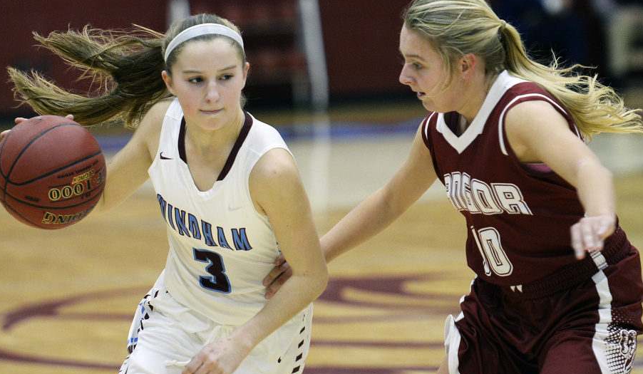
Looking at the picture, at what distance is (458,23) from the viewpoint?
15.3 ft

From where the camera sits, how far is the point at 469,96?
4778mm

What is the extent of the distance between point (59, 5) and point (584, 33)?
9.50 meters

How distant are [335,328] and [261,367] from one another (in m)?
3.24

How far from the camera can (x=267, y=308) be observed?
15.1 ft

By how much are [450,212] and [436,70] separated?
28.9 feet

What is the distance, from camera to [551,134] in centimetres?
419

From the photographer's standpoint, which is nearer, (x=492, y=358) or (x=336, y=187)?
(x=492, y=358)

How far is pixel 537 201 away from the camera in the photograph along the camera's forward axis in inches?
180

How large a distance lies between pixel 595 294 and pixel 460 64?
764mm

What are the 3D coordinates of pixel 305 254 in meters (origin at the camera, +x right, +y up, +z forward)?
(-0.05, -0.19, 4.64)

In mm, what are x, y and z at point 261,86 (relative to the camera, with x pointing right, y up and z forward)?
(-1015, 1714, 27811)

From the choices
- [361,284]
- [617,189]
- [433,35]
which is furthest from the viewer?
[617,189]

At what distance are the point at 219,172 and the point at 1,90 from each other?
71.5 feet

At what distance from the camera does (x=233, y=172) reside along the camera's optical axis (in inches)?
187

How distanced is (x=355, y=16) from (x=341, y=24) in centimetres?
28

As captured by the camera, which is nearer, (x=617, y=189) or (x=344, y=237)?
(x=344, y=237)

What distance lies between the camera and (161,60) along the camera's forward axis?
5645 mm

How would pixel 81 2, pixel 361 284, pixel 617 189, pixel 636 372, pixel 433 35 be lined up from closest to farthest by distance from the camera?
pixel 433 35 < pixel 636 372 < pixel 361 284 < pixel 617 189 < pixel 81 2

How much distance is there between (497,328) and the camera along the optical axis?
16.1 ft

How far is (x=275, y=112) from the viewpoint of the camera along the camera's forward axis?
90.8 ft

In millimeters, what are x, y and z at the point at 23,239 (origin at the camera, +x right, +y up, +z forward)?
(-2273, -397, 12473)
